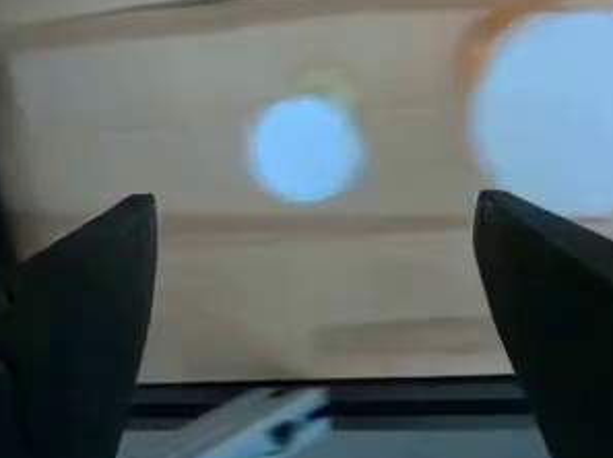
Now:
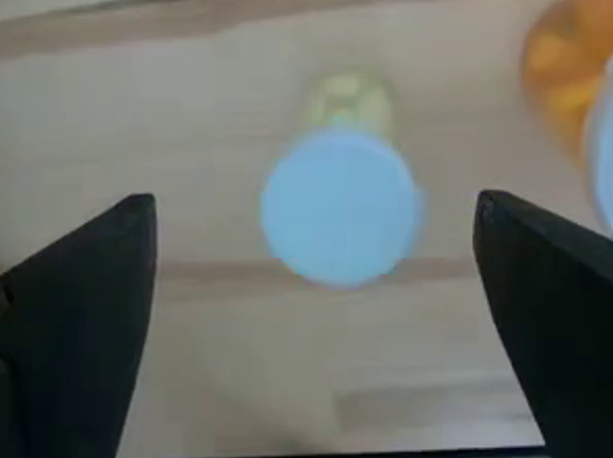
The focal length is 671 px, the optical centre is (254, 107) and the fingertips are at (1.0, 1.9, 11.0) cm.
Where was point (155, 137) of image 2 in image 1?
[176, 112]
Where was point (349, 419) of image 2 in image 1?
[323, 349]
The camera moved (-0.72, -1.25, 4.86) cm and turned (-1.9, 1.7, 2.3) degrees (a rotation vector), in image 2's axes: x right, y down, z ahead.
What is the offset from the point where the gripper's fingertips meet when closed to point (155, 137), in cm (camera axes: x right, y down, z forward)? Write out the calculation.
In image 1: (176, 112)
Lens distortion: small
Corrected for the turn = (176, 112) rotated by (1.9, -1.7, -2.3) degrees = (156, 93)
Parallax in y = 93 - 137 = -44 px
Pixels from centre = 93 - 107 = -14 px
Depth = (focal length * move down - pixels from centre * move ahead) / parallax = (671 * (-1.25) - (-14) * 4.86) / (-44) = (-838.75 - (-68.04)) / (-44) = -770.71 / (-44) = 17.5 cm
Right of the camera = (x - centre x) * depth / focal length = (155 - 254) * 17.5 / 671 = -2.6 cm
Down from the camera = (y - centre y) * depth / focal length = (137 - 107) * 17.5 / 671 = 0.8 cm
From the fingertips = (right, down, depth) - fingertips = (-2.6, 0.8, 17.5) - (1.0, 1.9, 11.0) = (-3.6, -1.1, 6.5) cm
Is that point where the fingertips would close? no
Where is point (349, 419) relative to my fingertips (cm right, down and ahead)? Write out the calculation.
In image 1: (323, 349)
Lens distortion: small
Corrected for the turn = (323, 349) rotated by (1.9, -1.7, -2.3) degrees = (311, 321)
Parallax in y = 321 - 419 = -98 px
Pixels from centre = 321 - 107 = 214 px
Depth = (focal length * move down - pixels from centre * move ahead) / parallax = (671 * (-1.25) - 214 * 4.86) / (-98) = (-838.75 - 1040.04) / (-98) = -1878.79 / (-98) = 19.2 cm
Right of the camera = (x - centre x) * depth / focal length = (349 - 254) * 19.2 / 671 = 2.7 cm
Down from the camera = (y - centre y) * depth / focal length = (419 - 107) * 19.2 / 671 = 8.9 cm
From the fingertips = (right, down, depth) - fingertips = (2.7, 8.9, 19.2) - (1.0, 1.9, 11.0) = (1.7, 7.0, 8.2) cm
Is that point where the fingertips would close? no
